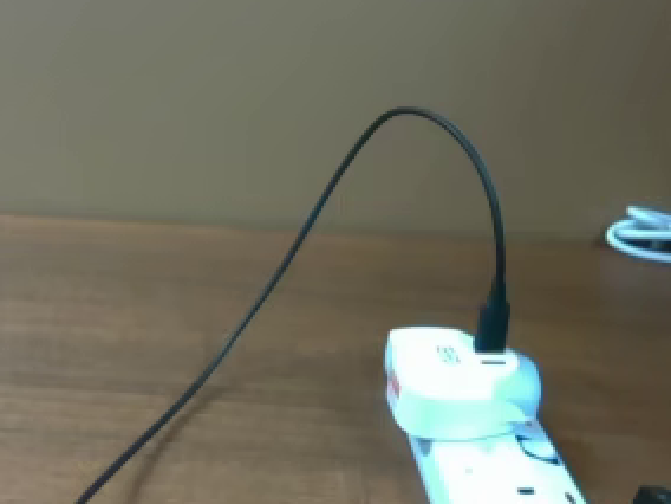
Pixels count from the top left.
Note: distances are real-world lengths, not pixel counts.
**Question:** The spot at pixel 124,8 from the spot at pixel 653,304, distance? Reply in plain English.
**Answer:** 43.9 centimetres

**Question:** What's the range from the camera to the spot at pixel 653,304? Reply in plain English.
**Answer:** Looks like 57.4 centimetres.

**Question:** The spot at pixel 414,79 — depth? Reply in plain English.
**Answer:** Somewhere near 59.4 centimetres.

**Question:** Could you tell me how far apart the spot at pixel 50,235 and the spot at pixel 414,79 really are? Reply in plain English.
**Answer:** Just about 30.6 centimetres.

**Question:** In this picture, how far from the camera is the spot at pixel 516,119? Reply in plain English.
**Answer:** Somewhere near 61.6 centimetres.

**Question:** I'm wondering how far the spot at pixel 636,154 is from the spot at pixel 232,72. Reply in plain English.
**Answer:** Best guess: 32.8 centimetres.

